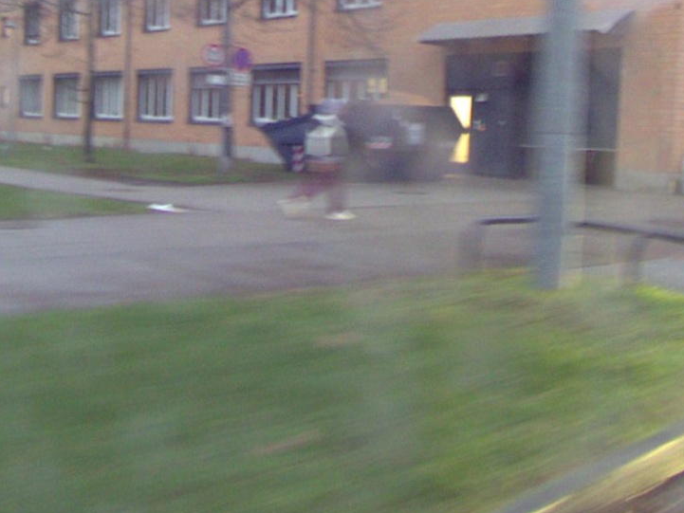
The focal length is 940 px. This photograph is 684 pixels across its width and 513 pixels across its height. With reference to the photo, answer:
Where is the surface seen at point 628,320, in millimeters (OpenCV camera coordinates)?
(1833, 385, 6505)

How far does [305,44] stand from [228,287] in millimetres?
24406

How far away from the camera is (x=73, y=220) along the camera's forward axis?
1103 centimetres

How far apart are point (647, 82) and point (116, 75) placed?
2434 cm

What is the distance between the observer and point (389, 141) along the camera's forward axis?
22.1m

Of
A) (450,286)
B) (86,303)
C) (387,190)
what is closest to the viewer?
(86,303)

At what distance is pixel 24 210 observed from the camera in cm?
1142

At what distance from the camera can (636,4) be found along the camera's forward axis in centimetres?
2237

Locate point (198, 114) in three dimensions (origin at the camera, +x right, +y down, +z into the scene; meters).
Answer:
(-5.49, -5.22, 35.41)

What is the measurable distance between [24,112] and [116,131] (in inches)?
371

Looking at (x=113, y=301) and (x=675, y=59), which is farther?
(x=675, y=59)

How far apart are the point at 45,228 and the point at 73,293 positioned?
3.72m

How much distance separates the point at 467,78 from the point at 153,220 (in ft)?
54.0

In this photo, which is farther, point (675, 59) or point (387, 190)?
point (675, 59)

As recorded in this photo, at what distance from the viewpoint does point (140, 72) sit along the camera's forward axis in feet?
124

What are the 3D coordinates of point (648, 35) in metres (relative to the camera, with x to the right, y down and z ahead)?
(6.90, -4.88, 22.27)

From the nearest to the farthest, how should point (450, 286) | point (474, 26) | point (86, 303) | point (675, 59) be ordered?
point (86, 303) → point (450, 286) → point (675, 59) → point (474, 26)

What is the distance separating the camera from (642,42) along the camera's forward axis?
22400 mm

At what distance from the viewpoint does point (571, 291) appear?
7.64 metres

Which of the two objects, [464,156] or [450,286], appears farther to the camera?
[464,156]

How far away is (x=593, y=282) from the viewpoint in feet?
27.3

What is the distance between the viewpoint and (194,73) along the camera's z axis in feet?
115

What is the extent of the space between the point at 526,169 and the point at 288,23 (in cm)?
934
